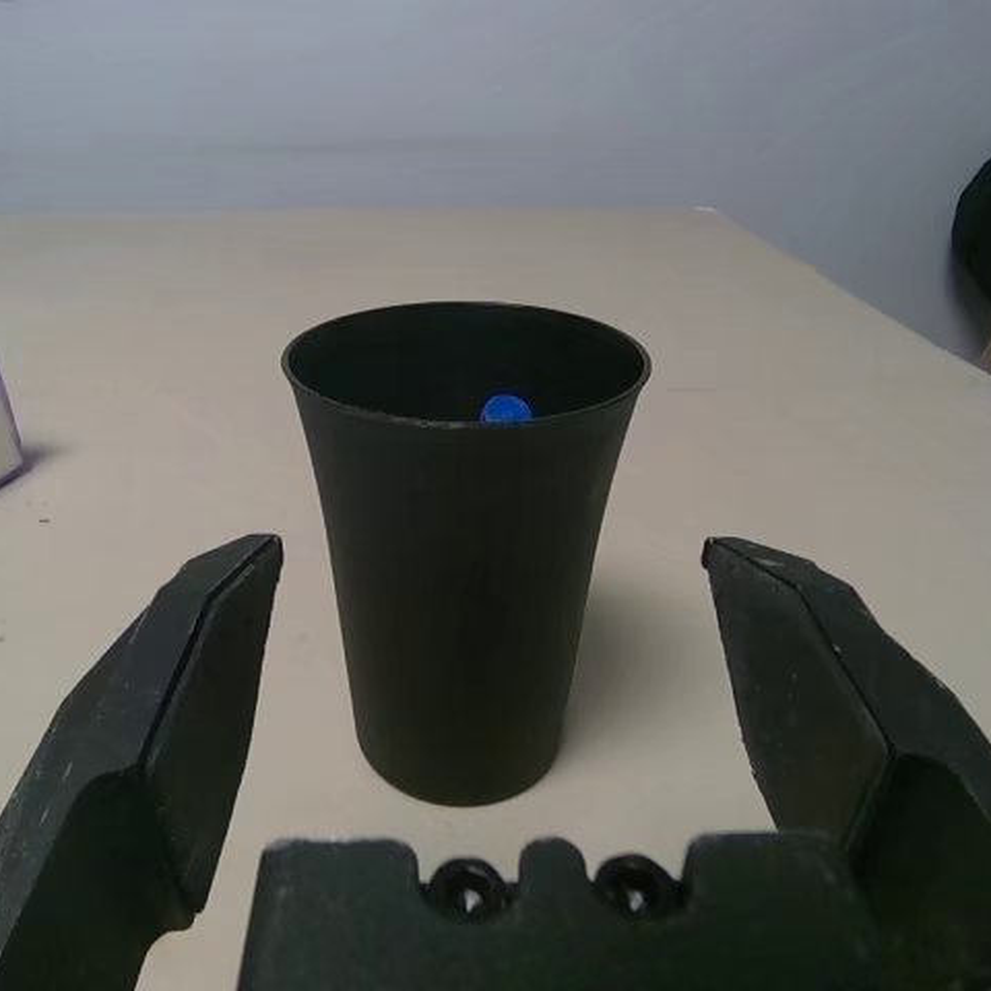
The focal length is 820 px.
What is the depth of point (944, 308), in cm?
146.6
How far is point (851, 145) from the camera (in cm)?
133.0
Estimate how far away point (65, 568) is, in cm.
31.9
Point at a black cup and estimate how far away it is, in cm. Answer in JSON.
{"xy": [463, 521], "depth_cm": 16.5}
